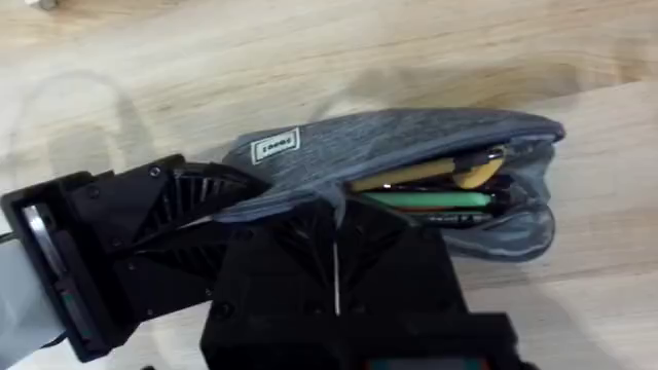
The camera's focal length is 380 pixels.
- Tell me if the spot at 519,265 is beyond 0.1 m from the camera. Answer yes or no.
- yes
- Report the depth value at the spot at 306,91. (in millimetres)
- 303 mm
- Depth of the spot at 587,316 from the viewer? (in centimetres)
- 28.5 cm
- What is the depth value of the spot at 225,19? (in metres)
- 0.308 m
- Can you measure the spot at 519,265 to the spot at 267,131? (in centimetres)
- 21.8 cm
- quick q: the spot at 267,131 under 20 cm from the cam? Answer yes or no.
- no
